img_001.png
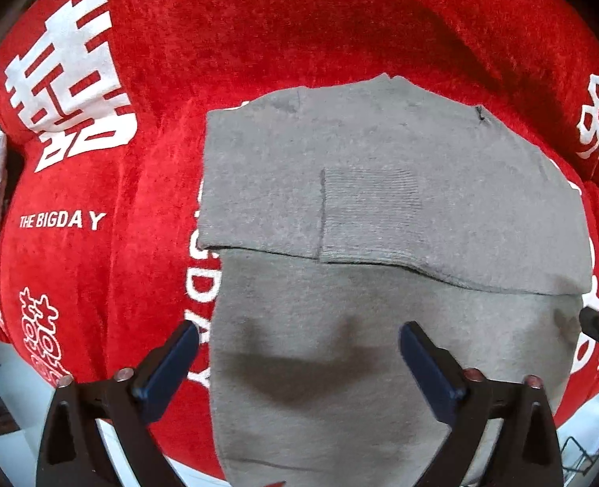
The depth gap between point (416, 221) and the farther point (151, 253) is 3.0 cm.
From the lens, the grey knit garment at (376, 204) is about 17.9 cm away.
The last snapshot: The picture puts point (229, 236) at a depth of 17.1 cm.
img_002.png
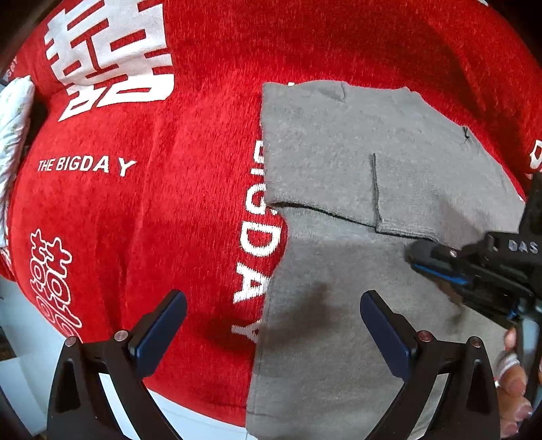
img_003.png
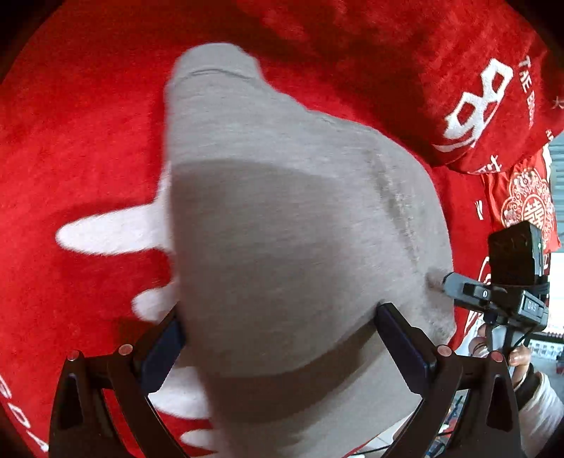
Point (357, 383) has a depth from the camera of 11.9 cm.
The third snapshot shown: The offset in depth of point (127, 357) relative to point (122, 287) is -4.4 cm.
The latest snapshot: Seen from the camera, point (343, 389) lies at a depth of 11.5 cm.
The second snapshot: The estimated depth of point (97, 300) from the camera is 18.4 cm.
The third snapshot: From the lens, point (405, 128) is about 18.7 cm away.
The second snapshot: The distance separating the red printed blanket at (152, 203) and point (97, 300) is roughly 14.8 cm.
